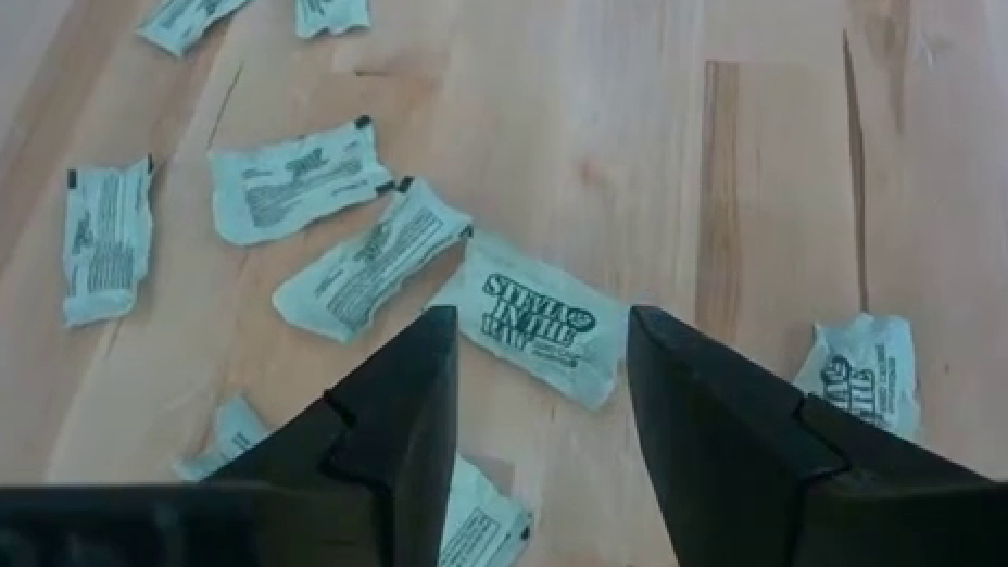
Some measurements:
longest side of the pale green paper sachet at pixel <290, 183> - 2.2 inches.
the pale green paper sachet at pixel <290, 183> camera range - 9.0 inches.
